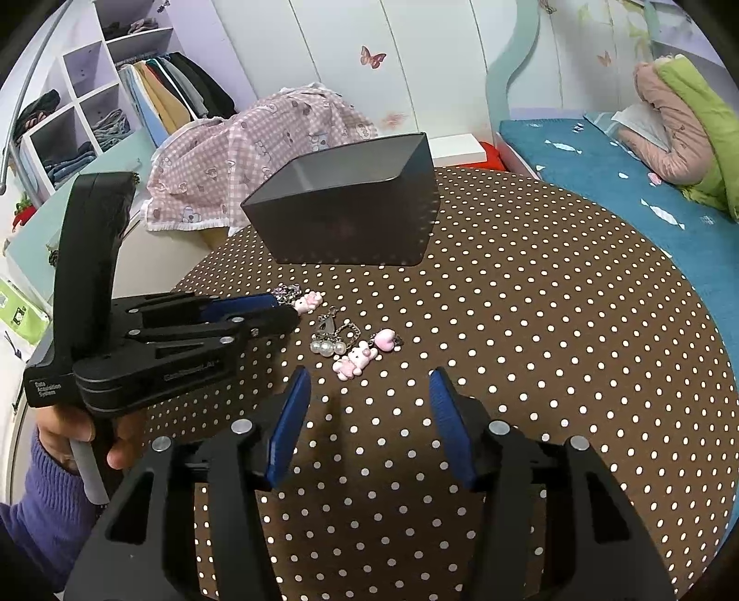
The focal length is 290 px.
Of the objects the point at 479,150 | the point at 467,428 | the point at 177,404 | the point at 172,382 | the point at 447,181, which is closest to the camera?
the point at 467,428

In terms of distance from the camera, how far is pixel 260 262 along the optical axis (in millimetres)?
276

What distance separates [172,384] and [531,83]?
5.242ft

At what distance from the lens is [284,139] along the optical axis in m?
0.796

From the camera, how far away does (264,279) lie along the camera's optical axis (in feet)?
0.822

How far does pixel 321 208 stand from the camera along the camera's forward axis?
188mm

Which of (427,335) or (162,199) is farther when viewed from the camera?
(162,199)

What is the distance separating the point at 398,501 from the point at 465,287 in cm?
13.0

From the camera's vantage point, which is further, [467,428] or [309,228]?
[309,228]

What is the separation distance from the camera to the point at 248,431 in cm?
7.1

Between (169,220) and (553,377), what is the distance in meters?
1.104

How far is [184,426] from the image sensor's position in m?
0.164

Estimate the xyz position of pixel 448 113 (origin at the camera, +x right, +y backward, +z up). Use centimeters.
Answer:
(38.9, -114.4, 92.0)

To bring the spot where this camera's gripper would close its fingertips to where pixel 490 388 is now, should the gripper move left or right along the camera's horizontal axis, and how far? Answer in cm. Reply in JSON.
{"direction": "right", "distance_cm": 5.9}

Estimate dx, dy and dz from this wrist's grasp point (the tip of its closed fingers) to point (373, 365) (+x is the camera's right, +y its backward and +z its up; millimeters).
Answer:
(2, -28, 0)

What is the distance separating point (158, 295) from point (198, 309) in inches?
1.55

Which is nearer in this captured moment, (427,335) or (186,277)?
(427,335)

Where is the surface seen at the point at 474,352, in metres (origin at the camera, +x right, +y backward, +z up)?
(0.056, -0.143, -0.027)

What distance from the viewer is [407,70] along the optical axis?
1.001m

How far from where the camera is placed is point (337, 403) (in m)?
0.148

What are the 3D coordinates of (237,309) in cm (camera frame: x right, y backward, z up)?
(-9.3, -18.8, -0.6)

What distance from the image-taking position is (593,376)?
0.355 feet

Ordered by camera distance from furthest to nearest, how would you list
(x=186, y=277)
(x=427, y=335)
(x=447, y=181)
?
1. (x=186, y=277)
2. (x=447, y=181)
3. (x=427, y=335)

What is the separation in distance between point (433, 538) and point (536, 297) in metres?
0.141

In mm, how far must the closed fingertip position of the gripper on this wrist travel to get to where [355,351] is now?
32

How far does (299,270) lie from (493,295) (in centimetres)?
16.0

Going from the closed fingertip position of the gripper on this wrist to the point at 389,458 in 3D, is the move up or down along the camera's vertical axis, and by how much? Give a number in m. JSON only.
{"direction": "down", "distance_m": 0.037}
